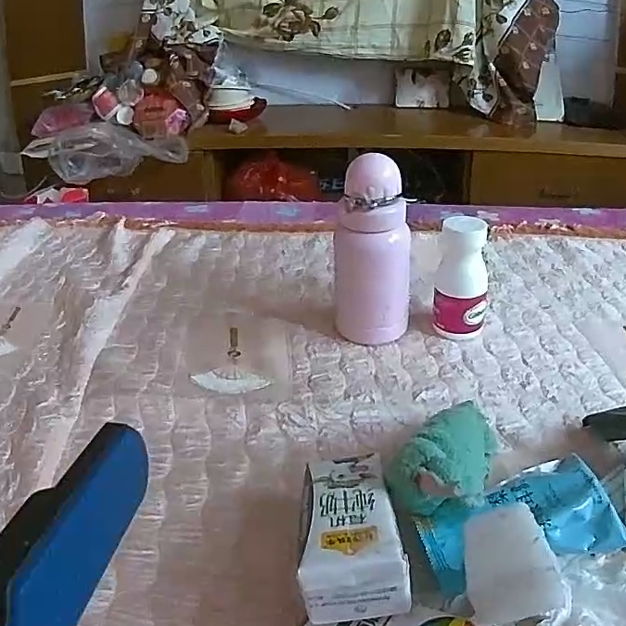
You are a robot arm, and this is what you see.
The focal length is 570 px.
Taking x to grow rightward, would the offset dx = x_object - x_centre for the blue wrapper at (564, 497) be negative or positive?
positive

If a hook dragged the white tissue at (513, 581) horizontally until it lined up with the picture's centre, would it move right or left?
left

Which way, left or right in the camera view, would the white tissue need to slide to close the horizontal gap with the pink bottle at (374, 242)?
left

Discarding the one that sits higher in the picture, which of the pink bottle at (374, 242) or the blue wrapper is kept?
the blue wrapper

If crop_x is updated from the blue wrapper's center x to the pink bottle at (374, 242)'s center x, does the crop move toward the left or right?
left

